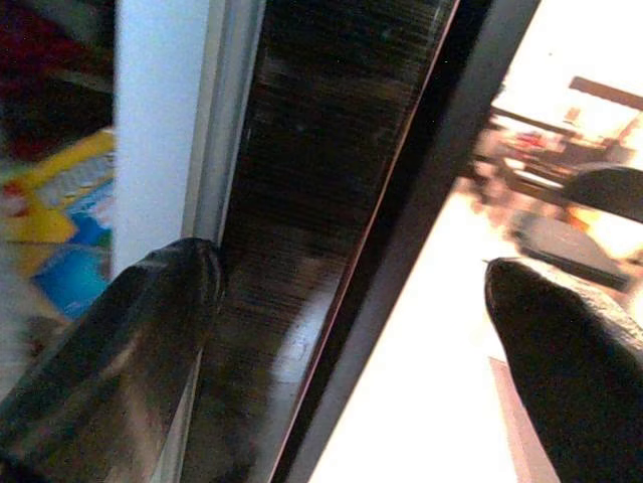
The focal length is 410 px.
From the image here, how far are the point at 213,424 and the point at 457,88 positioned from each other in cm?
11.4

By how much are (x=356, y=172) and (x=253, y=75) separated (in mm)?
28

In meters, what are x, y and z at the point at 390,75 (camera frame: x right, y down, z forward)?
(0.013, -0.030, 0.076)

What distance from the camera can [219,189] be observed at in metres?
0.088

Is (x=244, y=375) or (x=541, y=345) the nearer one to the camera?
(x=541, y=345)

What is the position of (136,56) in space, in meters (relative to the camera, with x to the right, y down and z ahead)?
(-0.037, -0.036, 0.080)

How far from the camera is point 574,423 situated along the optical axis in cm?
7.0

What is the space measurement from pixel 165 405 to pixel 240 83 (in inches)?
2.38

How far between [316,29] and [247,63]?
14mm

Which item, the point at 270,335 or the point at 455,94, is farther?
the point at 270,335

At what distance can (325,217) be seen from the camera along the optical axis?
91 mm

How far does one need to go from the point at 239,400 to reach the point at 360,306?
0.048 metres

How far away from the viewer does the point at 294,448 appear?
13.6cm

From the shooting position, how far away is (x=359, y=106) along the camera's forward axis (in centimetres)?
7.9

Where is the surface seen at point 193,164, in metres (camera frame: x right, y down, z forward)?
(-0.028, -0.015, 0.087)

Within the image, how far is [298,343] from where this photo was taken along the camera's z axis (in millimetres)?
110

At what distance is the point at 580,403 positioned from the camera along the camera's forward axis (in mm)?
69

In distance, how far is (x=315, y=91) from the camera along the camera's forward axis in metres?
0.077

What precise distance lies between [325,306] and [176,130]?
5.5 centimetres

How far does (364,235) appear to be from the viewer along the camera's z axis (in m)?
0.094
